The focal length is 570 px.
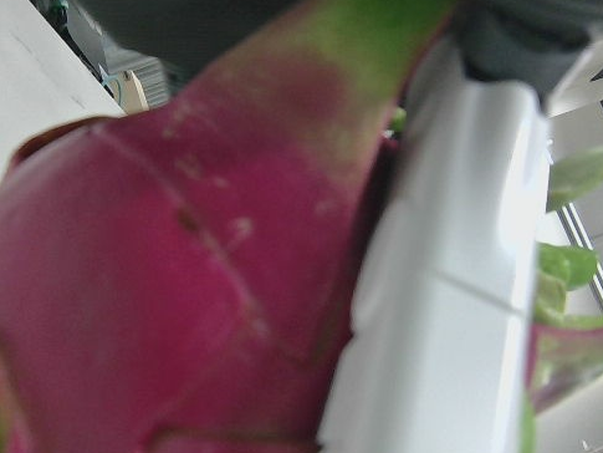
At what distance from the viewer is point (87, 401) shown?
0.243ft

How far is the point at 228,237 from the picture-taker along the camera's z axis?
0.07 metres

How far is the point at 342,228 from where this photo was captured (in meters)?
0.08

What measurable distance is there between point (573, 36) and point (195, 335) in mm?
60

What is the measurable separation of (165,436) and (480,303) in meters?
0.04

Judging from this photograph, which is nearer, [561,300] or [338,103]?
[338,103]

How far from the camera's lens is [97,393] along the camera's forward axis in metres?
0.07

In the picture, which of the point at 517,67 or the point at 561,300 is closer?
the point at 517,67

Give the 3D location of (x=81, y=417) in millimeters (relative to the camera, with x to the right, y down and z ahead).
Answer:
(-29, 25, 74)

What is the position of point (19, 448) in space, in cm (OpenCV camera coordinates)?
(-3.8, 3.0, 7.6)

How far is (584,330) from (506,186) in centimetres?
4.2

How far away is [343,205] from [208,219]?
1.8 cm

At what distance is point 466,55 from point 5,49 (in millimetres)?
761

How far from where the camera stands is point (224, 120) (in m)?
0.08

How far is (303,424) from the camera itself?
0.08 meters

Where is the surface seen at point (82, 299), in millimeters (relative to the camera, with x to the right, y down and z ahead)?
(-29, 10, 75)

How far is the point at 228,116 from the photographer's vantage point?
0.08 m

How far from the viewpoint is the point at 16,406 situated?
0.08 metres

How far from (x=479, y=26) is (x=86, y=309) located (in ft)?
0.20

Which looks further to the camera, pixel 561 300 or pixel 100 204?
pixel 561 300

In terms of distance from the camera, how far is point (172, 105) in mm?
81
